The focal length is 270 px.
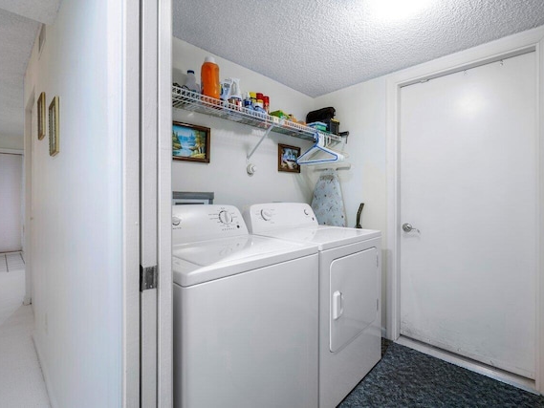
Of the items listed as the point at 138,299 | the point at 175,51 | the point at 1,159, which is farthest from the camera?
the point at 1,159

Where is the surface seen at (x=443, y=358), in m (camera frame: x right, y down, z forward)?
(1.28, 1.16, 1.98)

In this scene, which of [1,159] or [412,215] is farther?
[1,159]

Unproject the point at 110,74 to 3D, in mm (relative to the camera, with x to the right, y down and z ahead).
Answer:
(-460, -371, 778)

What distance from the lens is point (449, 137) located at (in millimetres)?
2032

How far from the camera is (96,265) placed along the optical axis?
3.00 feet

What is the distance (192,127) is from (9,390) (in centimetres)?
199

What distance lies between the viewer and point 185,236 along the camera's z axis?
1445 mm

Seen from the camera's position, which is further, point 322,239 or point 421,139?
point 421,139

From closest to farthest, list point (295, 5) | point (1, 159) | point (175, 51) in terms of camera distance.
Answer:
point (295, 5), point (175, 51), point (1, 159)

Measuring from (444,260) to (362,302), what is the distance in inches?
34.5

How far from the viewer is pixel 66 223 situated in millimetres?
1256

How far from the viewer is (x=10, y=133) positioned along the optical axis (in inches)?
198

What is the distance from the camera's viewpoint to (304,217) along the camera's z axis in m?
2.18

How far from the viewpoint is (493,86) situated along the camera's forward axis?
1845 mm

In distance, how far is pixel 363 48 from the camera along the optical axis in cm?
187

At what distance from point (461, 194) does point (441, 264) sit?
0.56m

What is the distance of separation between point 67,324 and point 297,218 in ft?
4.90

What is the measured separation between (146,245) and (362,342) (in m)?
1.55

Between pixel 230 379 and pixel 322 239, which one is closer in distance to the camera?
pixel 230 379

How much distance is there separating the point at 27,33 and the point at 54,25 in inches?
28.0

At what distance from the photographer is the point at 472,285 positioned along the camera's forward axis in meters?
1.94

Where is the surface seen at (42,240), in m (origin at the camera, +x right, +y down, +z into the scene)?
(-1.52, 0.24, 1.82)
